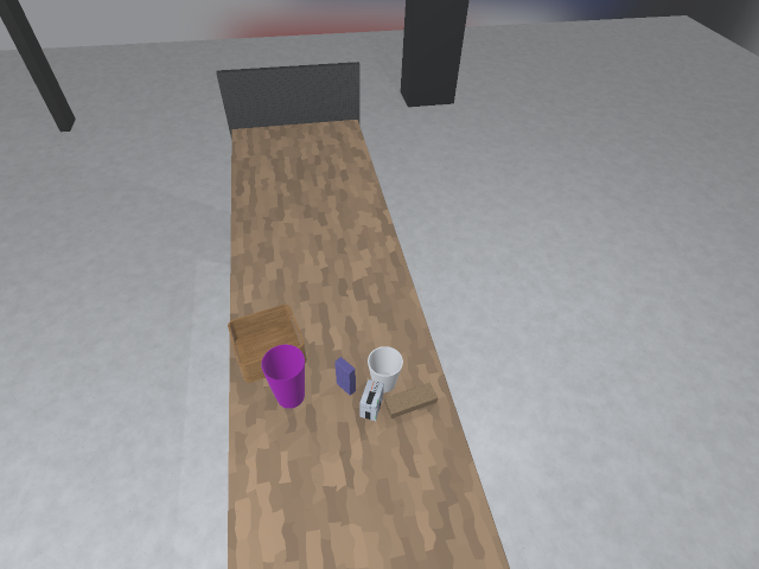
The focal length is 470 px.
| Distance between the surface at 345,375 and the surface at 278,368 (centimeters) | 15.9 centimetres |
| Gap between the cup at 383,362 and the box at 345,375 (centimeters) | 3.2 centimetres |
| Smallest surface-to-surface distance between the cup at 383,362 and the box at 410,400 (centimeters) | 1.9 centimetres |
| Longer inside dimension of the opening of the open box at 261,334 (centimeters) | 15.2 centimetres |
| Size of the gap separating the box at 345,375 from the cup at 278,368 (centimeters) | 6.9 centimetres |
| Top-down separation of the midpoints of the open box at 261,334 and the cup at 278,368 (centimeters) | 14.5 centimetres |
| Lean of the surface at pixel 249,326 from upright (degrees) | 0 degrees |
